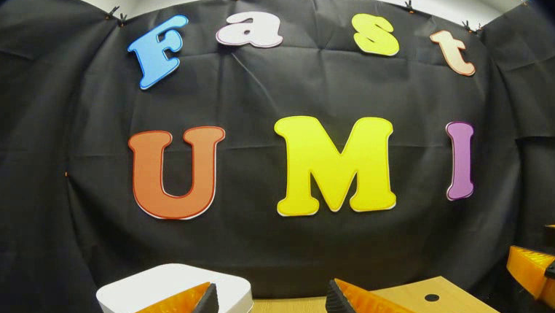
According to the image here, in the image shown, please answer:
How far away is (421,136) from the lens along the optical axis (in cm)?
62.0

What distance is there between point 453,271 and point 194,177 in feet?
3.135

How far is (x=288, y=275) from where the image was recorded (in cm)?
57.6

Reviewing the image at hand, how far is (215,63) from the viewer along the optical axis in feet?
2.226

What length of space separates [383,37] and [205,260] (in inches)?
40.34

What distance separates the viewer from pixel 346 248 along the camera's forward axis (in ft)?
1.871

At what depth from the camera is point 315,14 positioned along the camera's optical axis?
0.718 metres

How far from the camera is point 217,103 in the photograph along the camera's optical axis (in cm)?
65.6

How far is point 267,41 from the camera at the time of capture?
69.3 centimetres

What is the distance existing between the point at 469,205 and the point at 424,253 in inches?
9.90

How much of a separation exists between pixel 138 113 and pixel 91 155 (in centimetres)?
23.1

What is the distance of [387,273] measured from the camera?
1.913ft

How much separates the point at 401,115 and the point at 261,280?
0.698 metres

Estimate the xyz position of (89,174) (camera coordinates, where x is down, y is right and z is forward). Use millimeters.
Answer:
(39, -619, 582)

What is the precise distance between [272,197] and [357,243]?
0.905ft

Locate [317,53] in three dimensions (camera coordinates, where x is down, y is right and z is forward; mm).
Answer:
(-385, 129, 687)

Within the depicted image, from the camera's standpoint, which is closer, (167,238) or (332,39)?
(167,238)

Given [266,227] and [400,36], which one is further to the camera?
[400,36]

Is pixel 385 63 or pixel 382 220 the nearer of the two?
pixel 382 220

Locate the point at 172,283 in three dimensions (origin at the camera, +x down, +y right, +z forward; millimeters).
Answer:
(209, -159, 274)

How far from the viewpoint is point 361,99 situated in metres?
0.646
